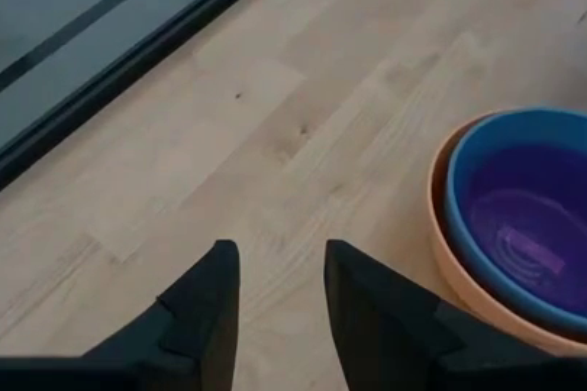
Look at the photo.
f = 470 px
Considering the orange bowl at pixel (457, 281) and the blue bowl at pixel (500, 151), the object closer to the gripper's fingertips is the orange bowl.
Side of the gripper the purple bowl at pixel (544, 213) is on (as seen in the image): right
the on-screen vertical direction for getting the purple bowl at pixel (544, 213) to the orange bowl at pixel (457, 281) is down
